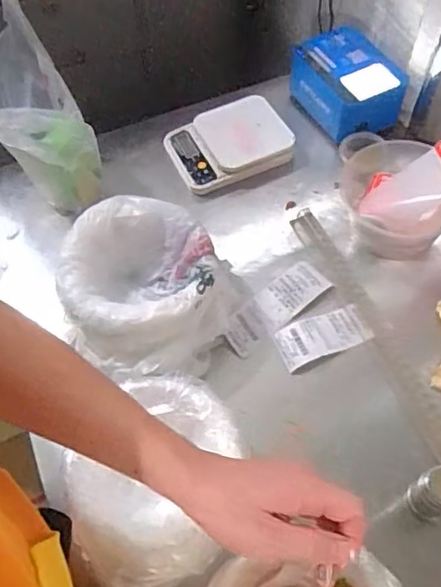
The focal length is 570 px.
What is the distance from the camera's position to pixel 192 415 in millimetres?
597

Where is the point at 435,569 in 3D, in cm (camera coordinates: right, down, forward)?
(23.8, 30.5, 65.4)

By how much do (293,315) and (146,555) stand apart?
356 mm

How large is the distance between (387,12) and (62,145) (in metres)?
0.556

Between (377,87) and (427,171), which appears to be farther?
(377,87)

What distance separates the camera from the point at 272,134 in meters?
0.886

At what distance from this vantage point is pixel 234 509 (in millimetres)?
411

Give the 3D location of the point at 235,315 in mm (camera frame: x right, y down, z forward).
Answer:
(20, 28, 750)

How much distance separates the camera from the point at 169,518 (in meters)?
0.559

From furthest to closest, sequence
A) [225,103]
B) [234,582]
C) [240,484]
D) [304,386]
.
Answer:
1. [225,103]
2. [304,386]
3. [234,582]
4. [240,484]

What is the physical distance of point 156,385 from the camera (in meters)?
0.612

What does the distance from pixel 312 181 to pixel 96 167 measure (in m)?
0.325

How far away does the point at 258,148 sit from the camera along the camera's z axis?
34.17 inches

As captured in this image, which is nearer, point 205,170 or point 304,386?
point 304,386

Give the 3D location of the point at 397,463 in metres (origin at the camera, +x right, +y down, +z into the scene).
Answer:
(0.205, 0.196, 0.678)

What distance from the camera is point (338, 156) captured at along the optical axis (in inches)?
34.13

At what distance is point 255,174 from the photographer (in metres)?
0.884

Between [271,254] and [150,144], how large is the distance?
0.271 meters

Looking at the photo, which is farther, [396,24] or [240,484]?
[396,24]

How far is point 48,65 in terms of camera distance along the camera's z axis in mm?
754

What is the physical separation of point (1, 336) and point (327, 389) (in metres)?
0.435

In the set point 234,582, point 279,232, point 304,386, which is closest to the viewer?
point 234,582

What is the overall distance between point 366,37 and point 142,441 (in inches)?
30.12
